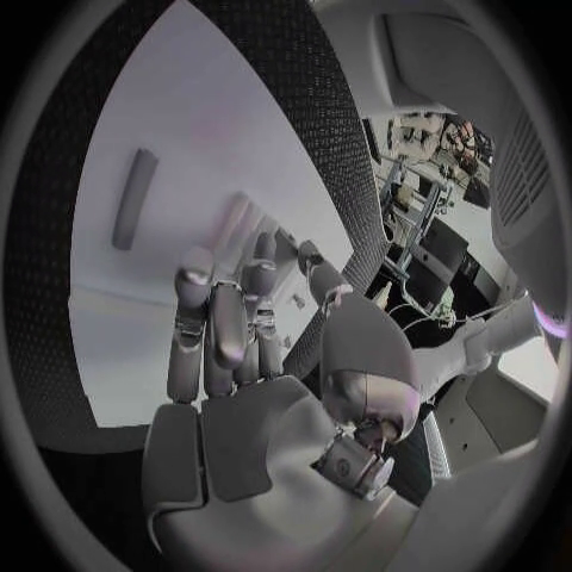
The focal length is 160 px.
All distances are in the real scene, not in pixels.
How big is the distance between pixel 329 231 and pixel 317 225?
0.110 ft

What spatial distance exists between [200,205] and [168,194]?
2.5cm

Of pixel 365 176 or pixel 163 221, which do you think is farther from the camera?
pixel 365 176

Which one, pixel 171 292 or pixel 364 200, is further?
pixel 364 200

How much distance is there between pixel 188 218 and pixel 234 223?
37 mm

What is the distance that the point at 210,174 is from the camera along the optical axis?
3.87 inches

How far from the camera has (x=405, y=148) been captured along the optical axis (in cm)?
144.3

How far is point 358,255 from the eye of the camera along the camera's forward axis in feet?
1.196

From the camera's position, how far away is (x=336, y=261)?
0.955 ft

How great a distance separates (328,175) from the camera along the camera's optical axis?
0.174 meters

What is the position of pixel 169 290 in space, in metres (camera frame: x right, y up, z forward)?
(-0.098, -0.003, 0.119)

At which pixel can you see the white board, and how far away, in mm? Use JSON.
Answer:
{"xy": [155, 178], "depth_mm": 75}

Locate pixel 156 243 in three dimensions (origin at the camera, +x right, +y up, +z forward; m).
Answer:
(-0.093, 0.025, 0.096)

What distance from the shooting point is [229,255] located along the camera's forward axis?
5.48 inches

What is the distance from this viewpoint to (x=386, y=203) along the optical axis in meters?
0.988

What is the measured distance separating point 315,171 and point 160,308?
0.190 meters

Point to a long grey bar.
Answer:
(135,197)

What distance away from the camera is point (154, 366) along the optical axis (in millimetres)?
138

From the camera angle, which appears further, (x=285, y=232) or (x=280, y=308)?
(x=280, y=308)
